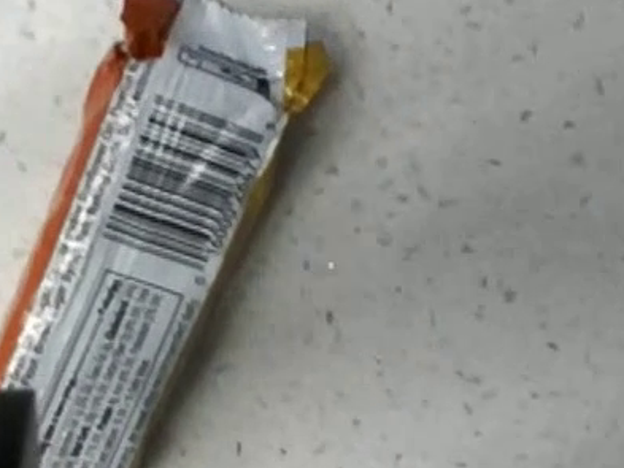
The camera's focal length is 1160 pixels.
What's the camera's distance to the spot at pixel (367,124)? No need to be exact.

Roughly 26 centimeters from the viewpoint.

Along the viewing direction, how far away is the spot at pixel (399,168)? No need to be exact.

Around 27 centimeters.

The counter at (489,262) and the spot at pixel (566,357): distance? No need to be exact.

That's roughly 3 centimeters.

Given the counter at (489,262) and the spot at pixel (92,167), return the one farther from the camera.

The counter at (489,262) is deeper.

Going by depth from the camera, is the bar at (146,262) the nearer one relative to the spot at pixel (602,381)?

Yes.

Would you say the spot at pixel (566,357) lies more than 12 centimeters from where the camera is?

Yes.

